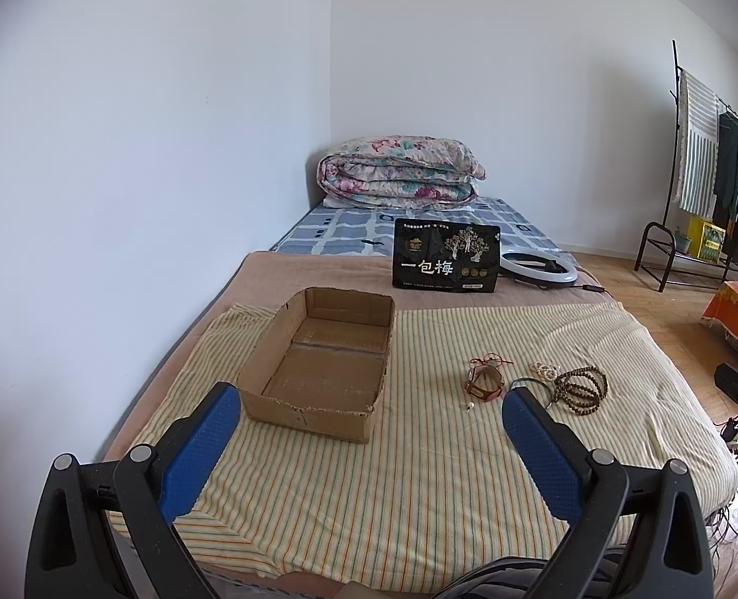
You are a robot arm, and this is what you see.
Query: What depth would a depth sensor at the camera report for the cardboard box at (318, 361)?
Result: It's 47.8 cm away.
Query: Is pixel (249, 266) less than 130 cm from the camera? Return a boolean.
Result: True
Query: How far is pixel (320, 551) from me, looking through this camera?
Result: 23.5 cm or so.
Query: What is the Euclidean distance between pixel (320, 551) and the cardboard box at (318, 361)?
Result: Roughly 28.7 cm.
